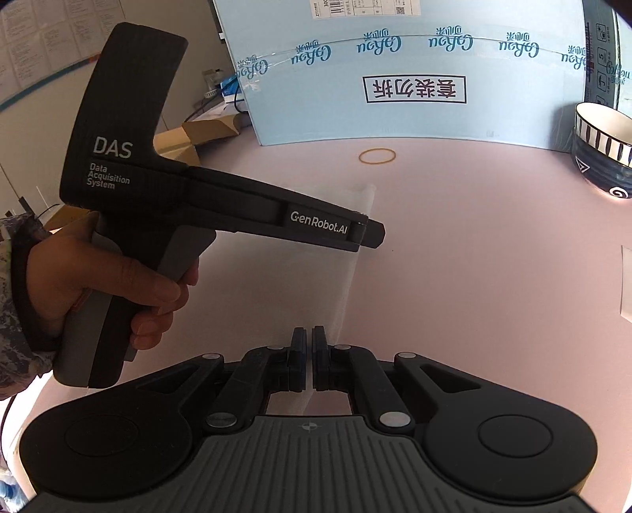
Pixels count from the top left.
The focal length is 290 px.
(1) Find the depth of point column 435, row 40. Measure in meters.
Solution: 0.24
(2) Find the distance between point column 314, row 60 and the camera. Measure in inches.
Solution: 12
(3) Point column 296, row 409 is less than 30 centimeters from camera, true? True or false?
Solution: true
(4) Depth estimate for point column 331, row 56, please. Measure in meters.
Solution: 0.30
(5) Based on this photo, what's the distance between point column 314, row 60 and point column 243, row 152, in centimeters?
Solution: 18
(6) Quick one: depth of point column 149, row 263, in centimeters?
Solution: 13
